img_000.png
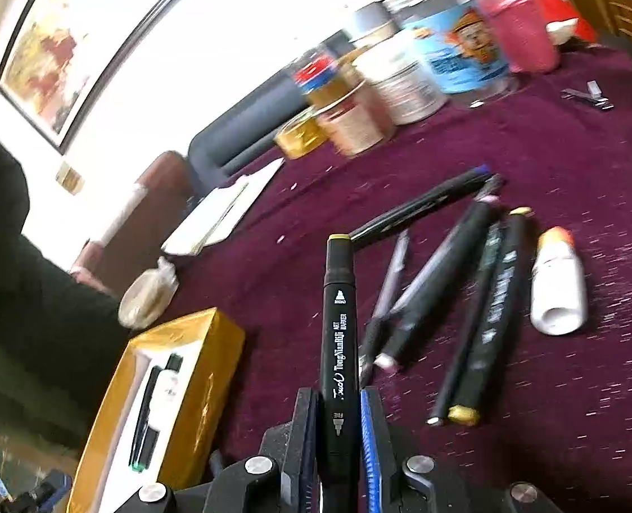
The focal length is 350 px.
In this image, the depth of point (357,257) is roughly 299 millimeters.
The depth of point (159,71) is 1596 millimeters.
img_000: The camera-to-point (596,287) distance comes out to 145 millimeters.
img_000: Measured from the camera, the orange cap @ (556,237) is 161 millimeters away.
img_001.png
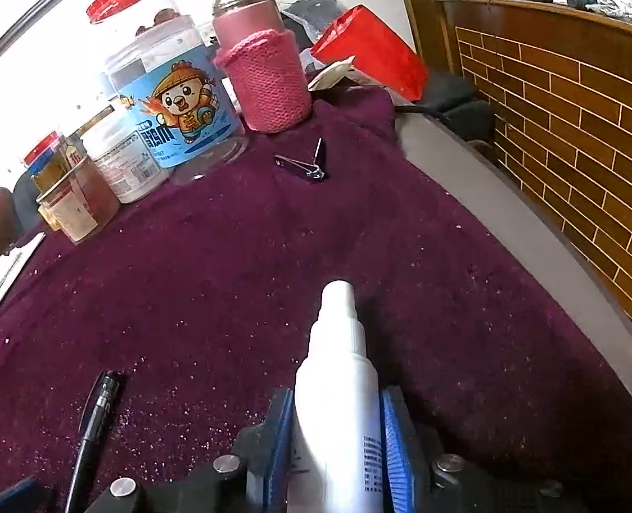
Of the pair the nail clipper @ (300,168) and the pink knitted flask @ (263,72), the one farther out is the pink knitted flask.
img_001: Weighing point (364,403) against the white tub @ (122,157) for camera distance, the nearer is point (364,403).
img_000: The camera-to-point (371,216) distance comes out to 328 millimeters.
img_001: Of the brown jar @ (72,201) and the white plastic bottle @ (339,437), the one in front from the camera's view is the white plastic bottle.
